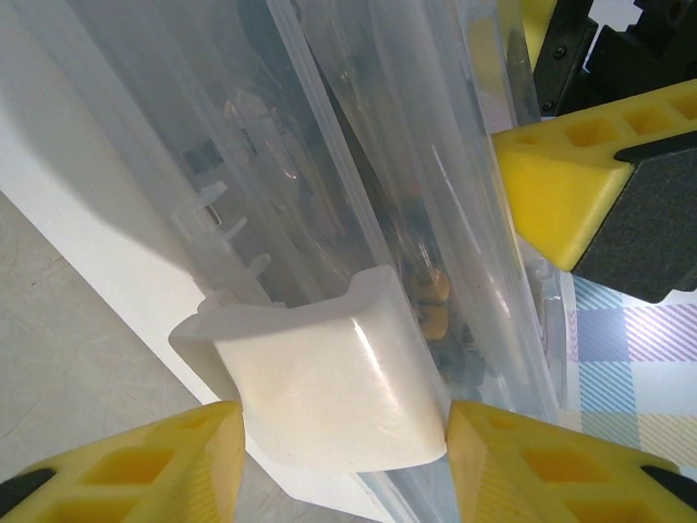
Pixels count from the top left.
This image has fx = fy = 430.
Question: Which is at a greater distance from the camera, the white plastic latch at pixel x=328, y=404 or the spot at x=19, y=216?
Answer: the spot at x=19, y=216

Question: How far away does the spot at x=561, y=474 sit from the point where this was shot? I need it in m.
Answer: 0.071 m from the camera.

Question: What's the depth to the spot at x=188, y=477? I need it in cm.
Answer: That's 6.3 cm.

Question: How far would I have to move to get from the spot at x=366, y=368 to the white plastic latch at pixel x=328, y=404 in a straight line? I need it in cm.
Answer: About 1.4 cm.

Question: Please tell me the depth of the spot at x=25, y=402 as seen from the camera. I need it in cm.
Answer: 12.0 cm or so.

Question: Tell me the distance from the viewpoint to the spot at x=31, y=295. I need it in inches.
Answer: I'd estimate 4.9 in.

